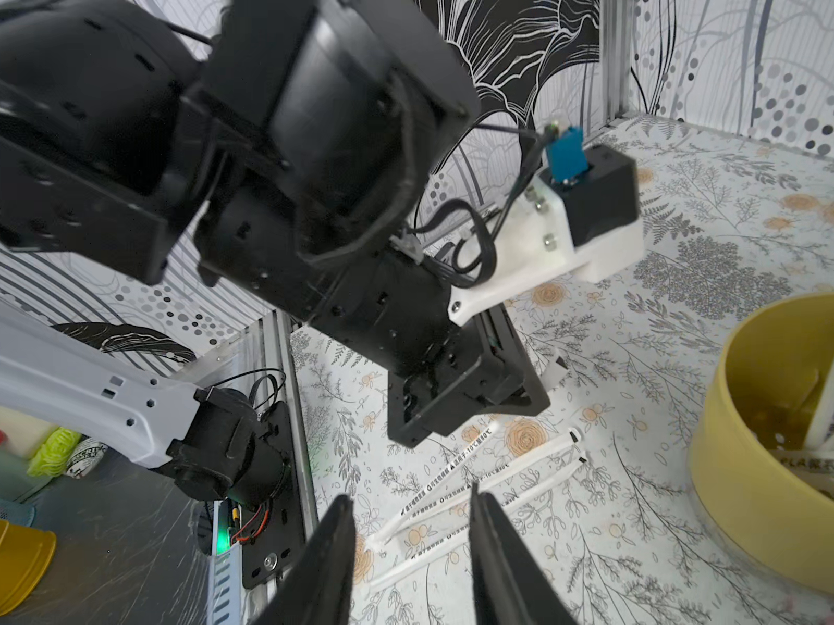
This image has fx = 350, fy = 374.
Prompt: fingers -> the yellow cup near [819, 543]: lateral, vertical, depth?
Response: 18.6 centimetres right, 7.2 centimetres down and 3.9 centimetres forward.

